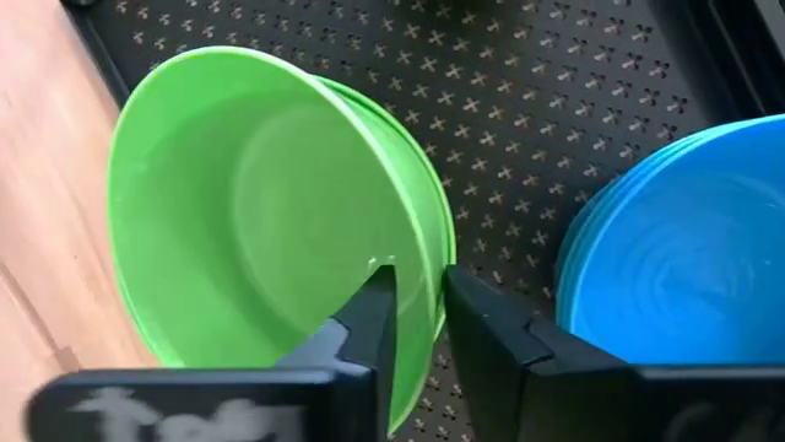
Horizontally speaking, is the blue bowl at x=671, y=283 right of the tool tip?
Yes
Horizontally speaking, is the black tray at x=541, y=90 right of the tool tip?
Yes
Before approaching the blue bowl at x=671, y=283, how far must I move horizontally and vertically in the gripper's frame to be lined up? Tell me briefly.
It's 3.9 inches right and 0.9 inches down.
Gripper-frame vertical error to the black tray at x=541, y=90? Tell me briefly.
Go 1.9 inches up.
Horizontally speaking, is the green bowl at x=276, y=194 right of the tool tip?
No
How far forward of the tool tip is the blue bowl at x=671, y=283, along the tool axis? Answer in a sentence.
The approach depth from the fingertips to the blue bowl at x=671, y=283 is about 1.6 inches.
